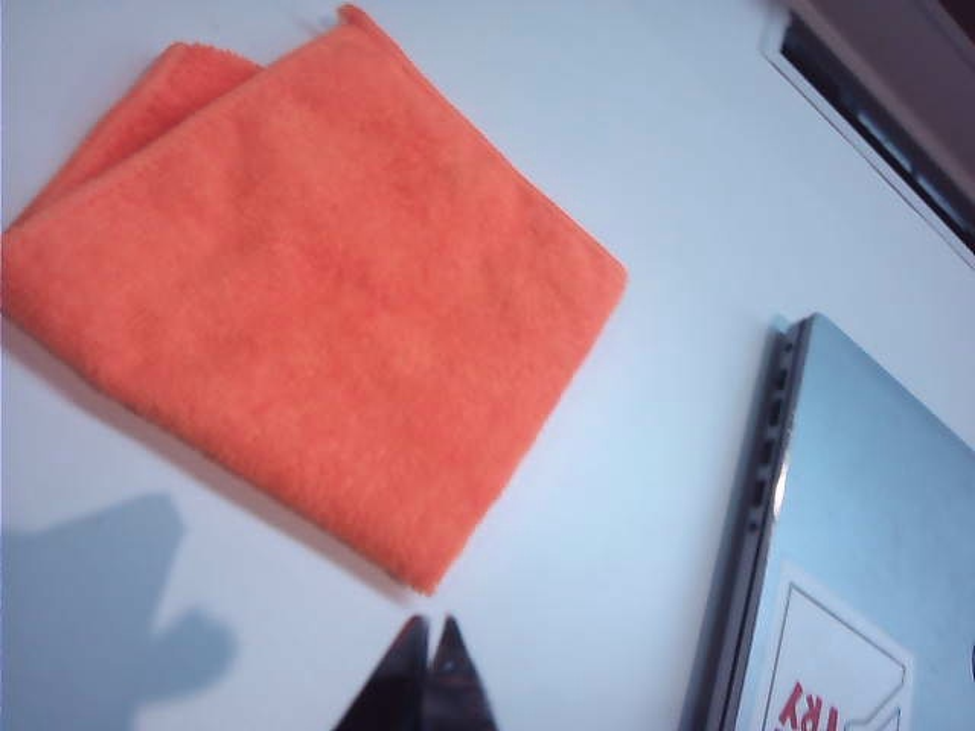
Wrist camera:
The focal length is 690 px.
Q1. how much up/down does the arm need to go, in the end effector's frame, to face the orange rag straight on
Use a full sentence.
A1. Looking through the wrist camera, the vertical separation between the gripper's forward line and the orange rag is 0.004m up.

Q2. How far past the fingertips, in the pointing direction, is the laptop? Use a full sentence.
A2. The approach-axis offset between the TCP and the laptop is 0.137m.

Q3. To point the jaws dead-on at the sticker, how much should they move horizontally and vertically in the tool frame? Use a full sentence.
A3. In the plane normal to the approach direction, the tool must move to align with the sticker by 0.145m to the right and 0.165m down.

Q4. My fingers vs the orange rag: how far apart, left to right? Use a full sentence.
A4. The lateral offset of the orange rag from the gripper fingertips is 0.060m to the left.

